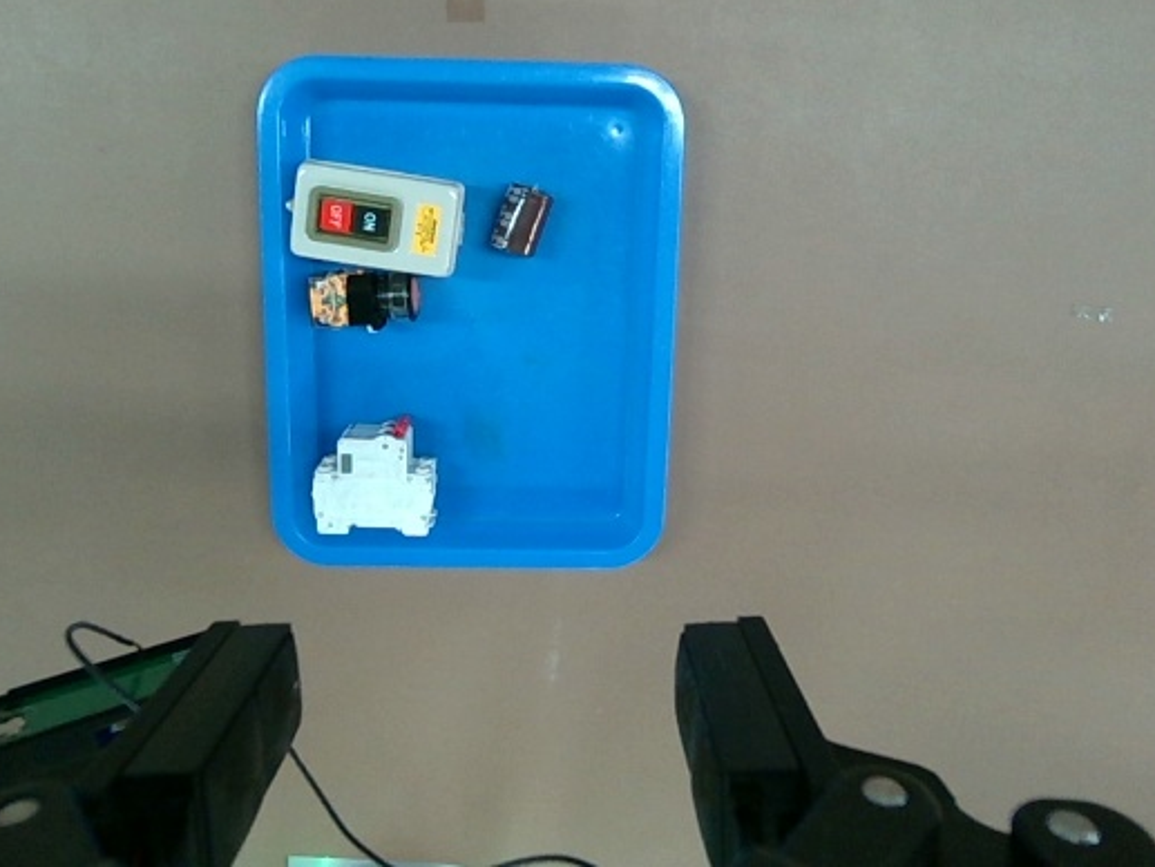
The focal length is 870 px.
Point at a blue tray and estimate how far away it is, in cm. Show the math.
Position in the image: (532, 369)
Edge pixels: (460, 567), (471, 62)
Apparent span = √((471 − 460)² + (567 − 62)²) = 505 px
Physical span ≈ 32.9 cm
Distance = focal length × physical span ÷ apparent span = 870 × 32.9 ÷ 505 = 56.7 cm
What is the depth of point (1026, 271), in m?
0.590
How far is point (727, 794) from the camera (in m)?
0.140
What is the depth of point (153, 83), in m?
0.548
